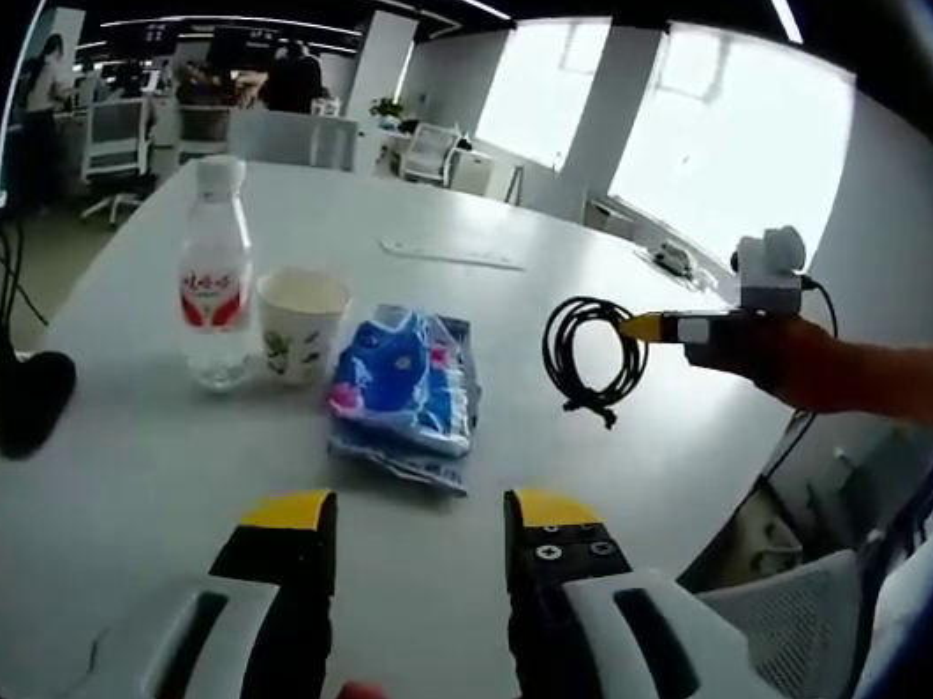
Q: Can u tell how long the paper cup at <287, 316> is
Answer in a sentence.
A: The estimate for the length of the paper cup at <287, 316> is 0.09 meters.
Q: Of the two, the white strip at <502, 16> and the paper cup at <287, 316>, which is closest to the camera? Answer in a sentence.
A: Between the white strip at <502, 16> and the paper cup at <287, 316>, the one more in the foreground is the paper cup.
